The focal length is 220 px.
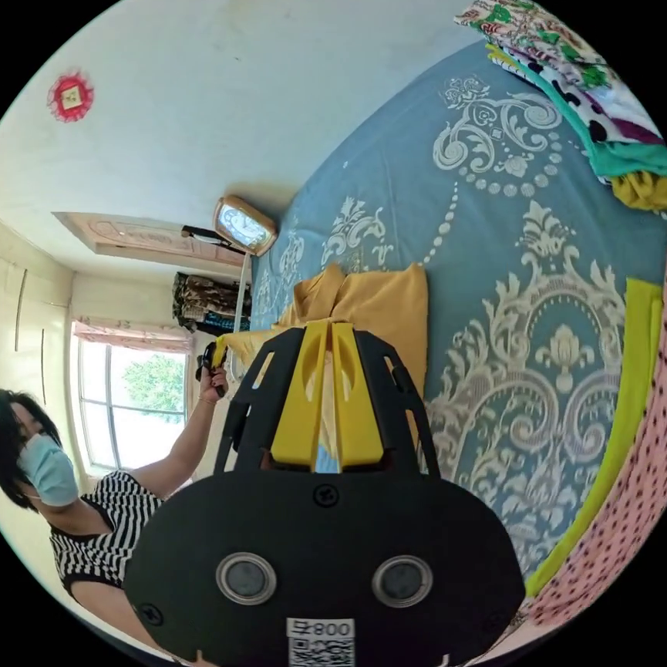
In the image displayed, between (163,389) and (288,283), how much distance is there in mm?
3771

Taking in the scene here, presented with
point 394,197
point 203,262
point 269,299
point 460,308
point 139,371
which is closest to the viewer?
point 460,308

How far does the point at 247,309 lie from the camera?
2.685 metres

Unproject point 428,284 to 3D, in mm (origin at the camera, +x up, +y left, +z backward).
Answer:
(81, -157, -334)

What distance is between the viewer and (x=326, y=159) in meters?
0.719

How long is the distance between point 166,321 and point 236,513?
3.971 meters

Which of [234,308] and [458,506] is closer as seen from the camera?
[458,506]

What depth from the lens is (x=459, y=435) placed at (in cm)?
25.5

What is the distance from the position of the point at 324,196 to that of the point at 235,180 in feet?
1.806

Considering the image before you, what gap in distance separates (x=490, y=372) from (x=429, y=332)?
0.378ft

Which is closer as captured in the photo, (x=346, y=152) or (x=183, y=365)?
(x=346, y=152)

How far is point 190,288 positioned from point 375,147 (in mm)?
2744

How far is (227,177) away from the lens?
2.716 feet

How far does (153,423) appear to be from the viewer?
2956 mm

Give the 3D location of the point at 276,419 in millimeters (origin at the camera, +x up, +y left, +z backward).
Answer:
(-29, 19, -68)

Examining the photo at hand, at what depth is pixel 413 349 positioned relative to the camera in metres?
0.321

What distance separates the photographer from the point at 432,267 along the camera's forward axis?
32.8 centimetres

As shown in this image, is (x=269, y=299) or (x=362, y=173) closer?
(x=362, y=173)

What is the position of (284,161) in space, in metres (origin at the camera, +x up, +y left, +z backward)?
(0.744, 0.205, -0.746)

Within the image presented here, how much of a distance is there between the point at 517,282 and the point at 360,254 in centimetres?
36.1

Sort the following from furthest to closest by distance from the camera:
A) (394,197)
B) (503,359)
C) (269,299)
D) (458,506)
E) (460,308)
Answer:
(269,299) → (394,197) → (460,308) → (503,359) → (458,506)

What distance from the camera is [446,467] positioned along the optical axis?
256 mm

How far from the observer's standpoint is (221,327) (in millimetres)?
2972
